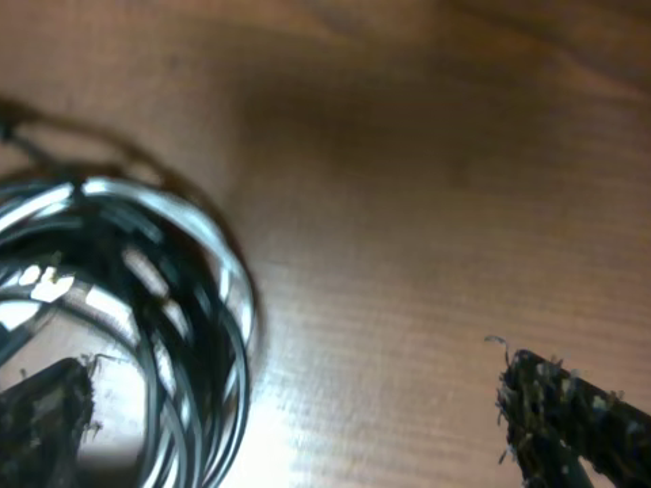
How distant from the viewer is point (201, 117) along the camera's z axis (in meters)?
0.150

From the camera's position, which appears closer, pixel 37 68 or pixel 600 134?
pixel 37 68

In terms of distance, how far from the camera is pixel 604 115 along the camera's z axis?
162 mm

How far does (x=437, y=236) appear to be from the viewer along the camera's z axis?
16.3cm

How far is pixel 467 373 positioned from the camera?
17.1cm

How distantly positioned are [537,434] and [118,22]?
0.547 feet

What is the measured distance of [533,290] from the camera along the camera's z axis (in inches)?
6.65

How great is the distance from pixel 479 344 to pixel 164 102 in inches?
5.68

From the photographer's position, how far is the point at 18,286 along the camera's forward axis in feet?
0.459

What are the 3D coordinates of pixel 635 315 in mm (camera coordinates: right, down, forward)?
(114, 26, 173)

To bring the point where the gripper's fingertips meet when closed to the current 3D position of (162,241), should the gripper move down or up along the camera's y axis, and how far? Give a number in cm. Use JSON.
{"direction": "up", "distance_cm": 3.5}

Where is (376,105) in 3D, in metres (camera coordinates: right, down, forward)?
(0.017, -0.048, 0.154)

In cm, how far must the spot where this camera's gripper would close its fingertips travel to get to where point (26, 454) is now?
5.0

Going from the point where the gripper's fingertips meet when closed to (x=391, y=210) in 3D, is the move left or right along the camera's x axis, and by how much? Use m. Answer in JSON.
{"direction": "right", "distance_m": 0.032}

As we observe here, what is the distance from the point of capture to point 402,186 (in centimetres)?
15.9

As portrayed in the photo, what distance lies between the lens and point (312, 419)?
0.554ft

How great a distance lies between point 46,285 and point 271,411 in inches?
3.66

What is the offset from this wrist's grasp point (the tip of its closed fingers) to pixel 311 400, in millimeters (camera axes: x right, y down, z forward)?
(3, 25, 73)

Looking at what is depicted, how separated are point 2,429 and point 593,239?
18.4 centimetres

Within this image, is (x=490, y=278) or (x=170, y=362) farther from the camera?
(x=490, y=278)

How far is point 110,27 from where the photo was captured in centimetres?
14.3

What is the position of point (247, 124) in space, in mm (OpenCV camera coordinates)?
(-27, -42, 151)

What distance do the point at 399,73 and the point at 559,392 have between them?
0.370ft

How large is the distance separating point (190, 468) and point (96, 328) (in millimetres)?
61
